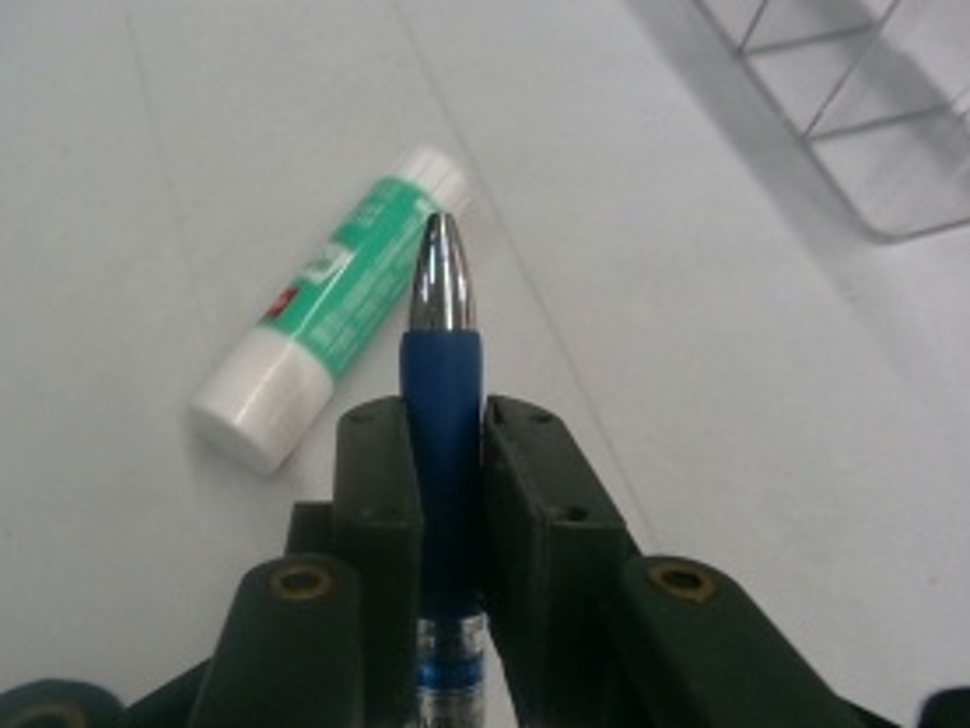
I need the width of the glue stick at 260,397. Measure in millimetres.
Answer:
22 mm.
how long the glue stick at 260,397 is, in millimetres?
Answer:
97 mm.
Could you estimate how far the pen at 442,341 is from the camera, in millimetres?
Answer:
92 mm.
